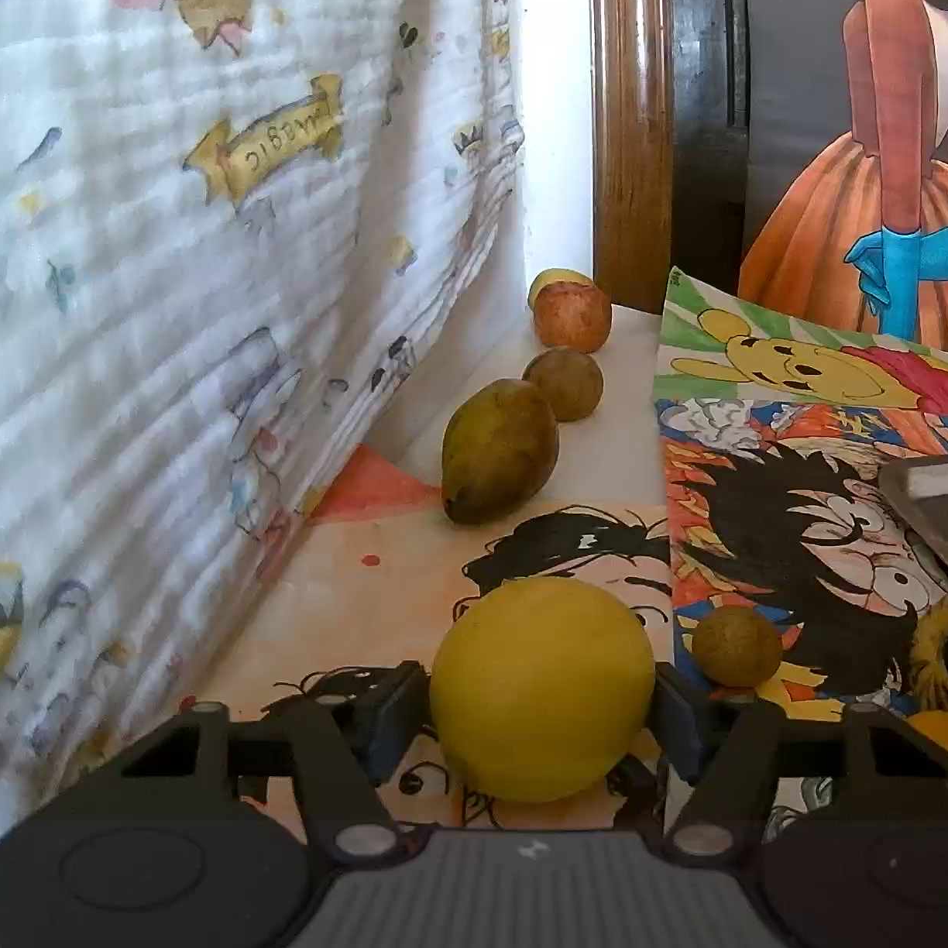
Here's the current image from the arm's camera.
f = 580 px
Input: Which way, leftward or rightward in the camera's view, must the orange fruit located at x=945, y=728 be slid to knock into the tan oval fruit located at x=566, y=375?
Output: leftward
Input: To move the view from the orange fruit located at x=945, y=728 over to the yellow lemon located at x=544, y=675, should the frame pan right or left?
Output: left
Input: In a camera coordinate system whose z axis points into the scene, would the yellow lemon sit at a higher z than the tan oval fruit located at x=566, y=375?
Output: no
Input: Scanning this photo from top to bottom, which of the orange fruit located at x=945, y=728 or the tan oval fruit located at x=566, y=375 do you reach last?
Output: the orange fruit
